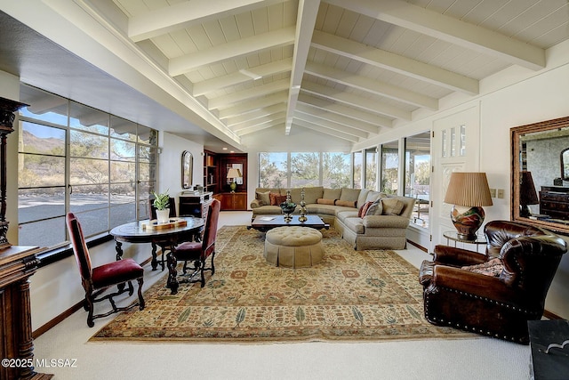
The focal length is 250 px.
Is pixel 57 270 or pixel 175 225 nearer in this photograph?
pixel 57 270

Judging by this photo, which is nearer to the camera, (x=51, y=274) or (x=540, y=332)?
(x=540, y=332)

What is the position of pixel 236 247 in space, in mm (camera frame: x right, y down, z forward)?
(-884, 1074, 4617)

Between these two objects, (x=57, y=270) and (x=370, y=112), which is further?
(x=370, y=112)

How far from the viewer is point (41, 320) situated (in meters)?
2.15

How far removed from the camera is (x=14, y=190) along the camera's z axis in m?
2.05

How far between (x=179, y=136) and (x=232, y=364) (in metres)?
4.71

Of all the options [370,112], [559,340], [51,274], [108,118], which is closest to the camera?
[559,340]

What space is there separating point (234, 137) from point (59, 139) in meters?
5.08

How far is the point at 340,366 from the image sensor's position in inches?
70.7

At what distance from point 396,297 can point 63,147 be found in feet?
13.0

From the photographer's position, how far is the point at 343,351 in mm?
1946

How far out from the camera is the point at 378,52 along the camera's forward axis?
10.1ft

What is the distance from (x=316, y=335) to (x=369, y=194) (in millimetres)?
4749

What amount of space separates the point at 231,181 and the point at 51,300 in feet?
24.5

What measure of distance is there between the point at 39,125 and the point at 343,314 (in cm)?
346

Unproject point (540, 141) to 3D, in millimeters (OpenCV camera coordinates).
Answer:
(2477, -472, 2398)

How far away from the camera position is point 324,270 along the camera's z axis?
3.57 m

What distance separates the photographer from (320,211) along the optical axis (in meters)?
6.69

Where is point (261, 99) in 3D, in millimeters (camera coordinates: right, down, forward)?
(-504, -2017, 5523)

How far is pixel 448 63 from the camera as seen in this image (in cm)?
301

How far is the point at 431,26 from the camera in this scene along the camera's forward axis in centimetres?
223

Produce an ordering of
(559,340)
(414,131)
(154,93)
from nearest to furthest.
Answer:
(559,340) → (154,93) → (414,131)
